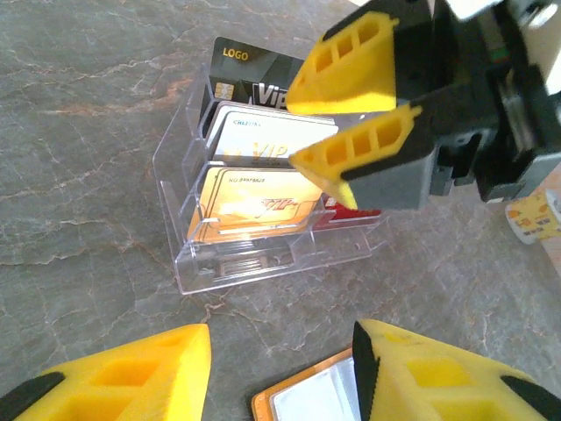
| the gold credit card distance (gripper tips) | 13.1 centimeters |
